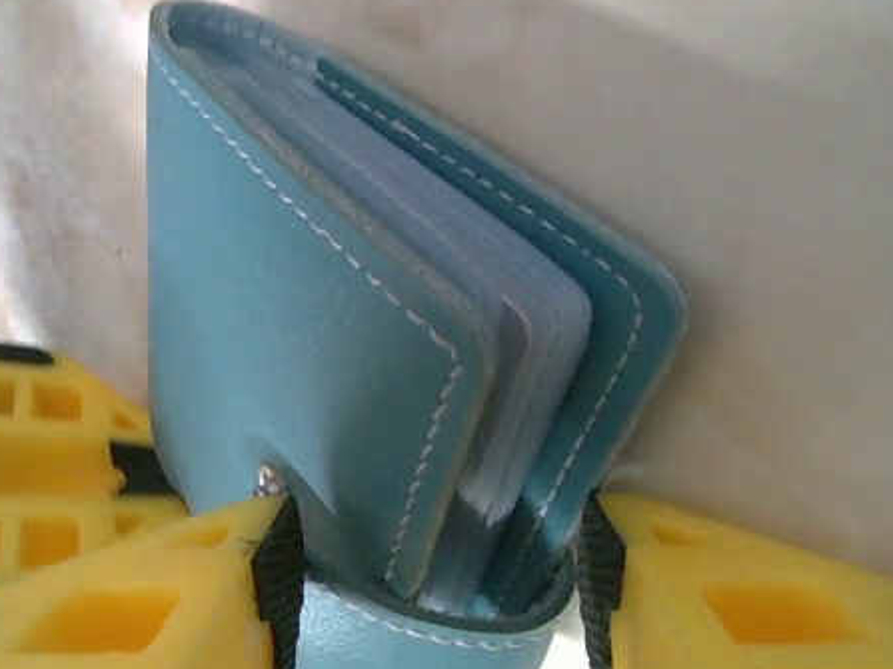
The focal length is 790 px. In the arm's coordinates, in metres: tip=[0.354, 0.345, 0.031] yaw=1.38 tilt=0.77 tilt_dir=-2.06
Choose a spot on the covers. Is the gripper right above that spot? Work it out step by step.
Covers: at (298, 330)
Going straight down, the gripper lands at: (441, 535)
Error right in the picture ≈ -0.015 m
Error up in the picture ≈ 0.025 m
Picture right, in the arm's axes = (cos(yaw), sin(yaw)) = (cos(1.38), sin(1.38)) = (0.190, 0.982)
Picture up, in the arm's axes = (-sin(yaw), cos(yaw)) = (-0.982, 0.190)
Move = error right * picture right + error up * picture up = -0.015 * (0.190, 0.982) + 0.025 * (-0.982, 0.190) = (-0.027, -0.010) m
Goal = tip + move = (0.354, 0.345) + (-0.027, -0.010) = (0.327, 0.335) m
Length of the move = sqrt((-0.027)^2 + (-0.010)^2) = 0.029 m
Lined up (within 0.02 m)? 0.029 >= 0.02, so no
